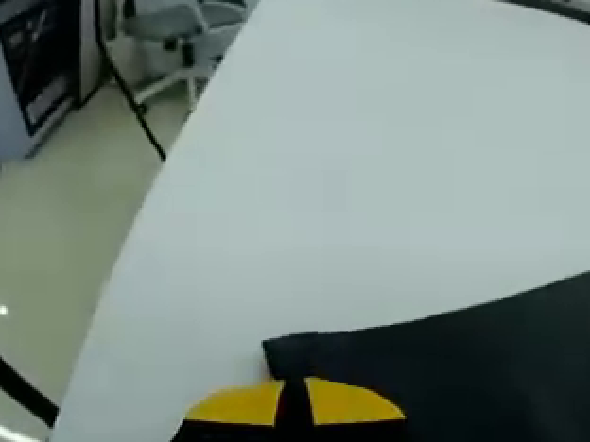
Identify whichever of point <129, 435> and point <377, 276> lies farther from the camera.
point <377, 276>
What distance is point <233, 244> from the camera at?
18.9cm
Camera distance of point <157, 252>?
18.3cm
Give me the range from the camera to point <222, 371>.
14.1cm
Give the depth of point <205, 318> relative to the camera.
15.8cm
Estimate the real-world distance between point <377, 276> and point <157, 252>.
10.2cm
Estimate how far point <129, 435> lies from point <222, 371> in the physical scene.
4.3cm
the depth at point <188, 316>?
15.8cm
